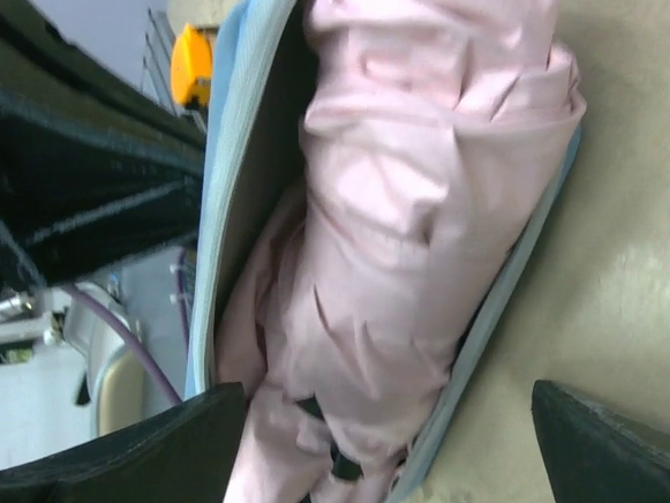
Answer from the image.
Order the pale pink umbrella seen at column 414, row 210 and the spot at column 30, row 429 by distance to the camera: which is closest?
the pale pink umbrella seen at column 414, row 210

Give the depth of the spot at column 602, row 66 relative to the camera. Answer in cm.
around 12.7 centimeters

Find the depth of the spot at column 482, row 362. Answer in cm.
around 16.9 centimeters

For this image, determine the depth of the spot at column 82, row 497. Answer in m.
around 0.073 meters

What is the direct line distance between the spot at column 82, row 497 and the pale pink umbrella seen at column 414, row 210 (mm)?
around 79 millimeters

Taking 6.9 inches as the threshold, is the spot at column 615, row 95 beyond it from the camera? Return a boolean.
false

